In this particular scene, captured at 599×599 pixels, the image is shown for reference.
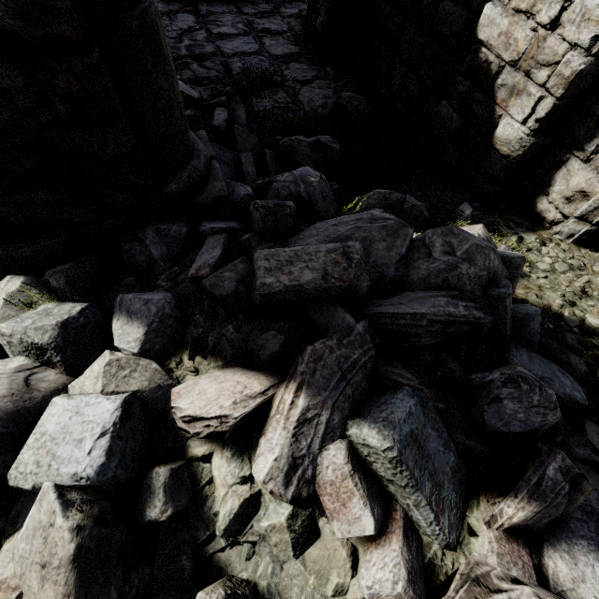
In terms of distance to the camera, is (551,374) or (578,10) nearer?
(551,374)

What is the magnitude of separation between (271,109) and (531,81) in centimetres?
376

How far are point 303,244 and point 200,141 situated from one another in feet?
4.99

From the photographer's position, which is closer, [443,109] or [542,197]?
[542,197]

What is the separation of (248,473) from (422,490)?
80cm

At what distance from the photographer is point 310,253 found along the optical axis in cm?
180

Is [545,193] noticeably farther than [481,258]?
Yes

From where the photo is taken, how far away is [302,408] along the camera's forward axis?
52.8 inches

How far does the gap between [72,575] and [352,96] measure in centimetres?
621

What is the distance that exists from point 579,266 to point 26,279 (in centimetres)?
498

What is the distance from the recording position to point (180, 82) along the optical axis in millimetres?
4469

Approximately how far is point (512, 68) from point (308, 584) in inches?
181

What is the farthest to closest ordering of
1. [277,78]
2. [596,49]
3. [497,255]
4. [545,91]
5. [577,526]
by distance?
[277,78]
[545,91]
[596,49]
[497,255]
[577,526]

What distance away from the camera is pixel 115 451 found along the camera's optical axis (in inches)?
50.7

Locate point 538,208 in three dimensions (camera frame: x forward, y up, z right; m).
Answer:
(3.56, 1.08, 2.84)

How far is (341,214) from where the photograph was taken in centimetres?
294

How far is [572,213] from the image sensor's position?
3.25 meters

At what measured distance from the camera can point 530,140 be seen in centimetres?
313

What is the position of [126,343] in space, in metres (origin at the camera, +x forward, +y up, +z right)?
(1.64, -0.24, -0.95)

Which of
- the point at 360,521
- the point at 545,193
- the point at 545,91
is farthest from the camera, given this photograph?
the point at 545,193

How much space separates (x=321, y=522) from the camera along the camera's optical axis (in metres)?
1.40

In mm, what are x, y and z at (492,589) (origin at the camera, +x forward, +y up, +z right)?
(1179, -1140, 761)

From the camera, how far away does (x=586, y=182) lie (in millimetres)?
3057
